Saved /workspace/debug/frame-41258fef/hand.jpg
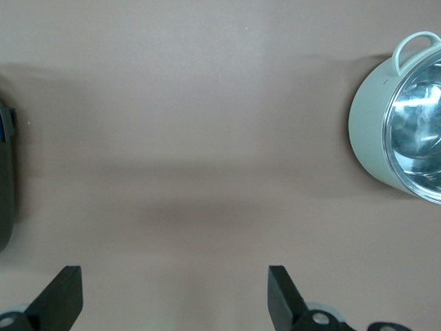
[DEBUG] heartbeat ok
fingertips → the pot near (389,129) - 428 millimeters
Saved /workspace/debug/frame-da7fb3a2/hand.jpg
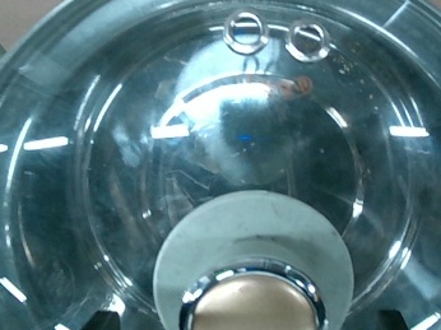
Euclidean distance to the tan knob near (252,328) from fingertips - 16 millimeters
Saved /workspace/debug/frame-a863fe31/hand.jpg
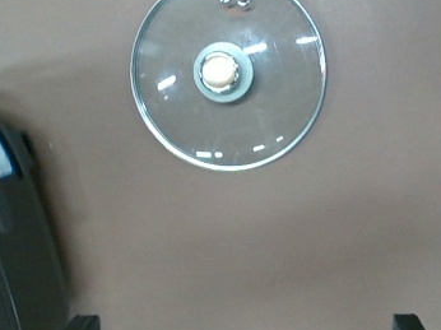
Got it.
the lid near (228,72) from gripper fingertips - 407 millimeters
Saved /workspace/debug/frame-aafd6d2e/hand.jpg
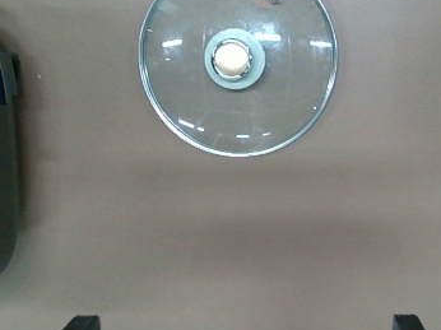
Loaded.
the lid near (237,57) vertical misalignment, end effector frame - Up: 117 millimeters
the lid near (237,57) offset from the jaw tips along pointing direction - 386 millimeters
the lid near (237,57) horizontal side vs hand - Left
